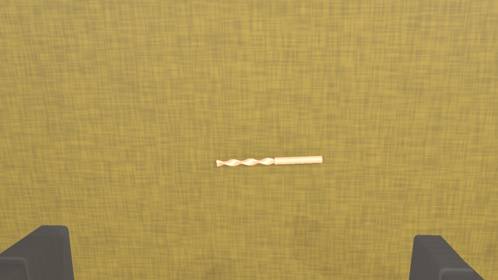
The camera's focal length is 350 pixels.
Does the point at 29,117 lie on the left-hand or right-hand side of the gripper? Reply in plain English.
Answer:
Left for the point at 29,117.
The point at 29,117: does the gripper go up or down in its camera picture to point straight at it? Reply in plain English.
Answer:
Go up.
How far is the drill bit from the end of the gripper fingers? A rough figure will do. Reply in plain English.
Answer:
I estimate 10 cm.
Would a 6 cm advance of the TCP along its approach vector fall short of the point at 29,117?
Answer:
Yes.
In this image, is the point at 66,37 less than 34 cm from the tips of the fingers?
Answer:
Yes.
